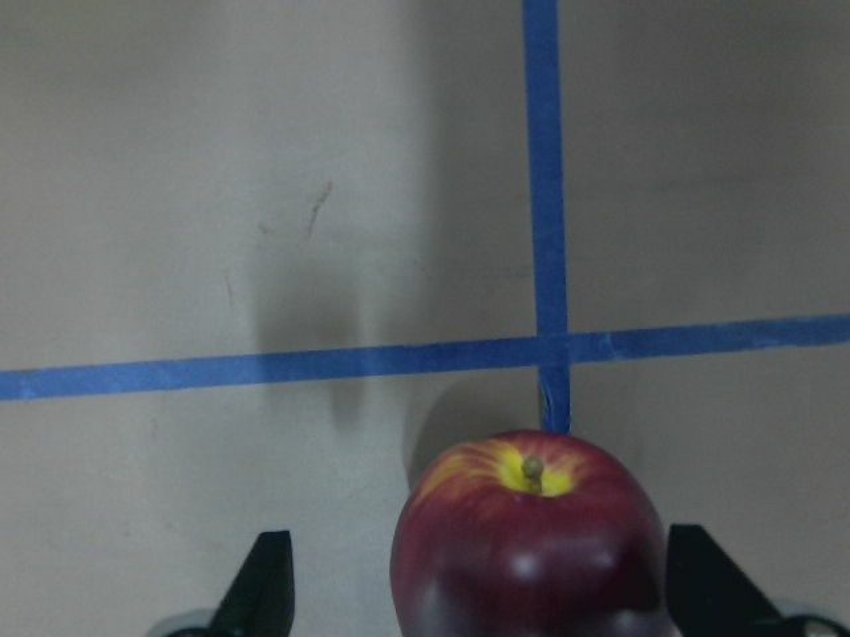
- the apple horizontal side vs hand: Right
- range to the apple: 6 inches
